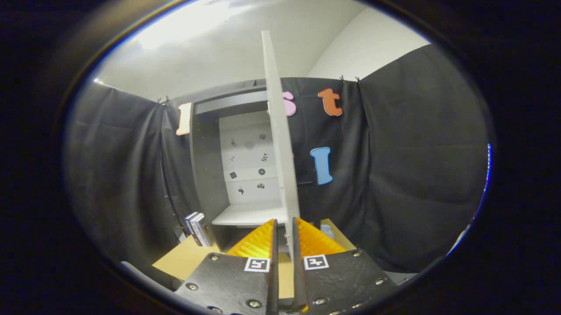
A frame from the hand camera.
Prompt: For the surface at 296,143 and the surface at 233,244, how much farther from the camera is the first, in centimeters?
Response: approx. 33.8cm

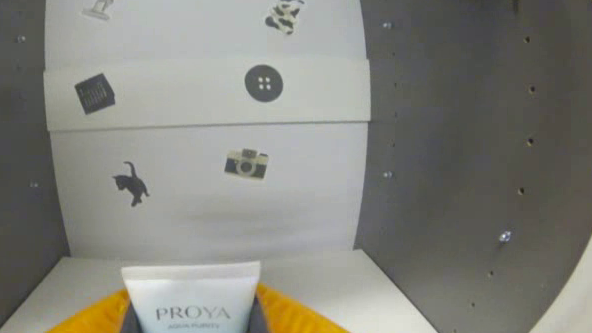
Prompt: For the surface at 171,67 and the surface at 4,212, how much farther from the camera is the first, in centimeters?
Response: approx. 11.5cm

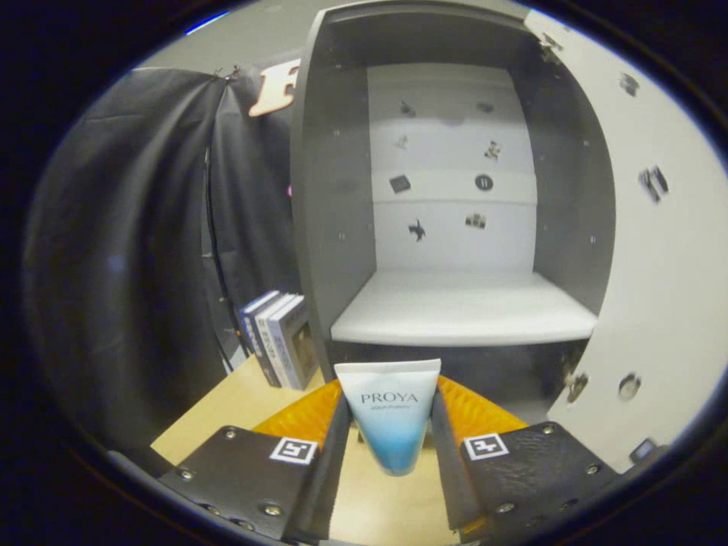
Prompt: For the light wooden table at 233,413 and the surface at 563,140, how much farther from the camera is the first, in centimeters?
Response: approx. 19.2cm

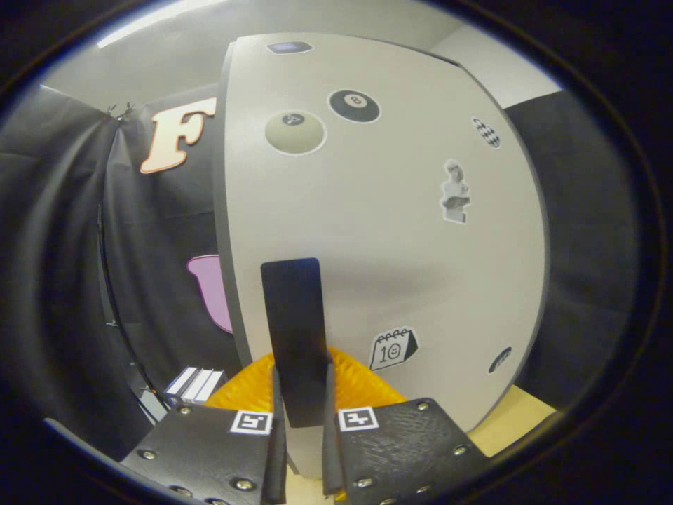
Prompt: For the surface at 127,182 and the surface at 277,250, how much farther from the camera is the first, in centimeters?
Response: approx. 42.4cm

